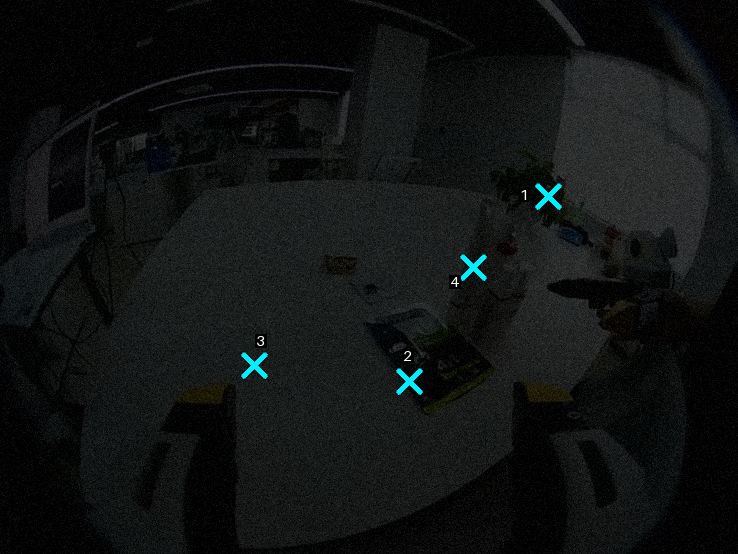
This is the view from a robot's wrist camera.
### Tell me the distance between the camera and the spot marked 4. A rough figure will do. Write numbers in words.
thirty centimetres

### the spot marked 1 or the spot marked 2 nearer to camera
the spot marked 2

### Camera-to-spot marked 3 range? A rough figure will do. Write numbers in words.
twenty-five centimetres

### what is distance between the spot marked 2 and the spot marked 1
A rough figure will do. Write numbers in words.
ninety-five centimetres

